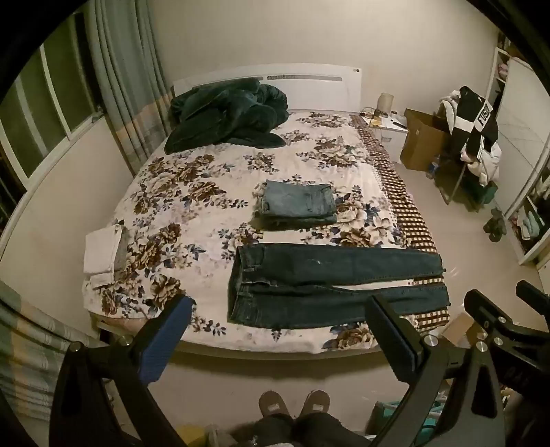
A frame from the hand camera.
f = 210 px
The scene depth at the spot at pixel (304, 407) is 841 millimetres.
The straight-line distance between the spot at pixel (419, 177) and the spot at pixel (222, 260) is 2176 millimetres.
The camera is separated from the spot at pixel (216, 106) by 1252 millimetres.
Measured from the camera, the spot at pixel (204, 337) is 680 millimetres away.
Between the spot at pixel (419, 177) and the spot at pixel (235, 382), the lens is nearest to the spot at pixel (235, 382).
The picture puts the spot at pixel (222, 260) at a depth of 850 millimetres.
